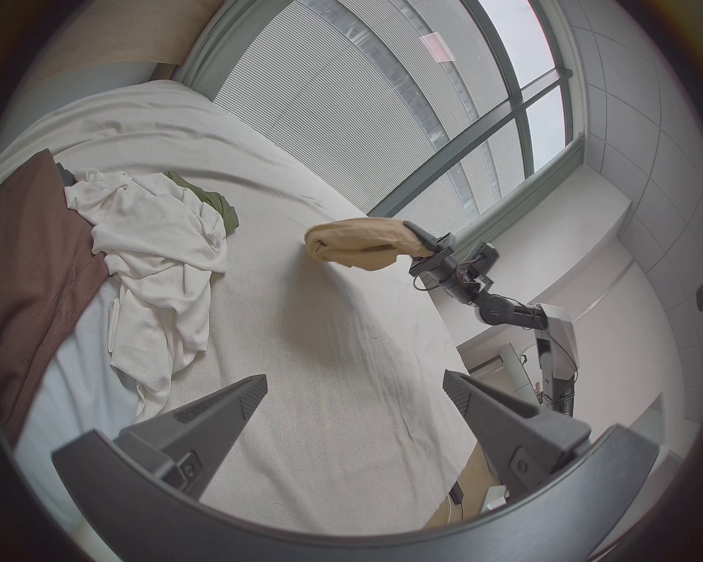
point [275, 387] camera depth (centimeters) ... 22
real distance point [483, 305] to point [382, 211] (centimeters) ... 126
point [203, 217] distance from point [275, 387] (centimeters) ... 26
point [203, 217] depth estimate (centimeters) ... 23
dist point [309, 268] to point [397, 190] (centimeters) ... 124
